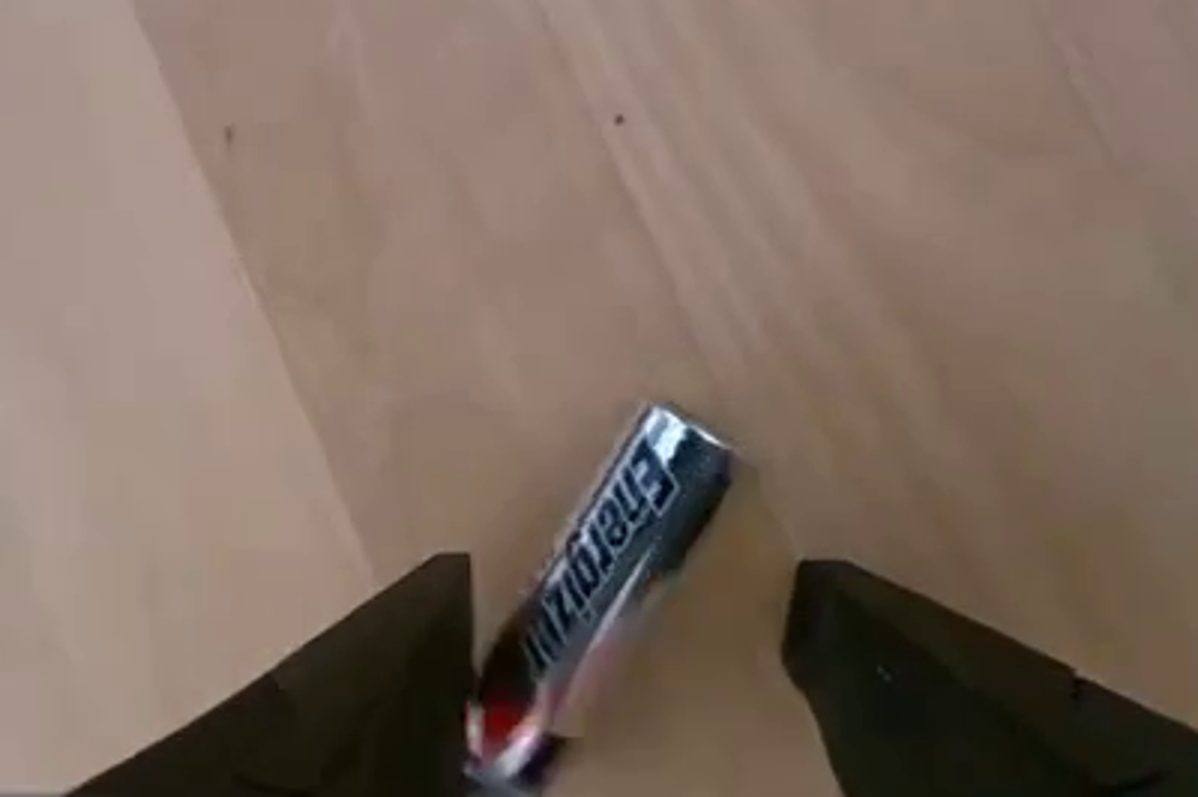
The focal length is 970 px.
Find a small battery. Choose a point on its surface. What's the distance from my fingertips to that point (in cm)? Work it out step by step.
Where the fingertips would meet: at (664, 594), depth ≈ 11.0 cm
Small battery: at (657, 492), depth ≈ 10.1 cm
Forward = object depth − fingertip depth = 10.1 − 11.0 = -0.9 cm
Right of the fingertips ≈ -0.1 cm
Down from the fingertips ≈ -1.2 cm
Distance = √(forward² + right² + down²) = √((-0.9)² + (-0.1)² + (-1.2)²) = 1.5 cm
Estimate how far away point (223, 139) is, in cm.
12.2
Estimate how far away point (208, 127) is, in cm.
12.2
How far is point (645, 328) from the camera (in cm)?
11.0
